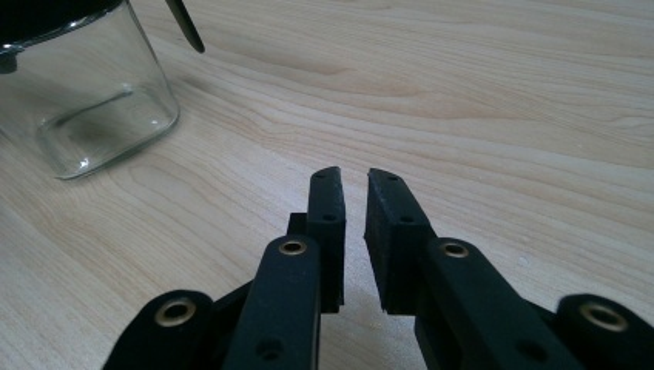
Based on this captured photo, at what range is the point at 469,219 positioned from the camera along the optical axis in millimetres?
146

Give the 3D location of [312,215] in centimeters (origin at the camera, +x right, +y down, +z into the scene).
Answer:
(-0.3, 0.7, 7.9)

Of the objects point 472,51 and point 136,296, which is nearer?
point 136,296

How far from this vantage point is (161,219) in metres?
0.153

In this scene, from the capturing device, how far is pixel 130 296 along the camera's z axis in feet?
0.430

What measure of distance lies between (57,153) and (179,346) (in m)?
0.190

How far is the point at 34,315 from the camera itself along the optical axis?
0.128 meters

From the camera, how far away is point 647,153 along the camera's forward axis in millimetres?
164

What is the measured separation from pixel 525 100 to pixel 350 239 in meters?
0.138

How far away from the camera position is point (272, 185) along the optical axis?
16.3 cm

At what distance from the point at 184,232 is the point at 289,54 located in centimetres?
14.8

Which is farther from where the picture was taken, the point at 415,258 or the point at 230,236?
the point at 230,236

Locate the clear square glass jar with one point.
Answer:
(85, 93)

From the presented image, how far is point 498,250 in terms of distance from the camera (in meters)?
0.136

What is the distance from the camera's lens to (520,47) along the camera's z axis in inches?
9.03

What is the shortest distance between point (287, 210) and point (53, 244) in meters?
0.105

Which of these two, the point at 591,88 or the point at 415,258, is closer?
the point at 415,258

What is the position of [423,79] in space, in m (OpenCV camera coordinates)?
(0.061, -0.066, 0.210)
